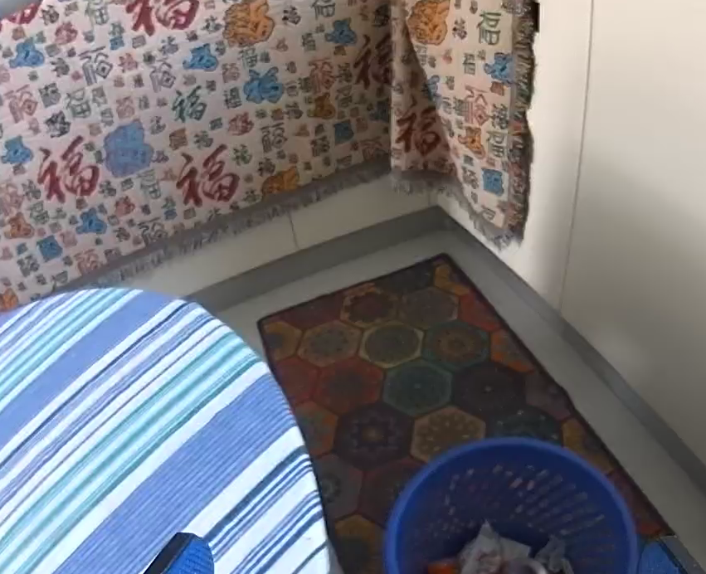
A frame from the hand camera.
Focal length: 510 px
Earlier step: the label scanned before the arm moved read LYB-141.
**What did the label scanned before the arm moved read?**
LYB-141

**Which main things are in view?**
Striped cloth, blue basket, patterned mat, printed hanging fabric

**I'm trying to tell which is farther from the camera, pixel (179, 427) or the printed blanket at (163, 109).**
The printed blanket at (163, 109)

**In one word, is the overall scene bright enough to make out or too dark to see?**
Bright

**What's the range from the camera to the patterned floor mat at (428, 359)? (in cm)**
93.5 centimetres

**What is the Euclidean distance between the striped-cloth stool at (55, 508) and the printed blanket at (163, 109)? (in cm)**
64.4 centimetres

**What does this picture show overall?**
A corner of a room with a round surface covered in striped cloth, a blue basket holding crumpled items, a hexagon-patterned mat and a hanging fabric printed with Chinese characters.

